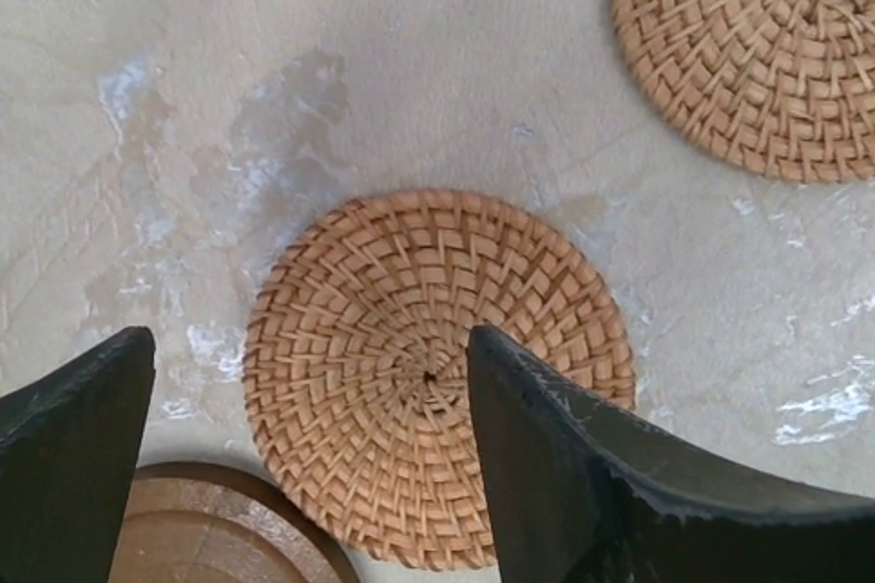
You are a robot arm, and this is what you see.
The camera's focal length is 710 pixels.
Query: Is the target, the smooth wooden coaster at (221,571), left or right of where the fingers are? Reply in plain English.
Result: Left, as far as I can tell.
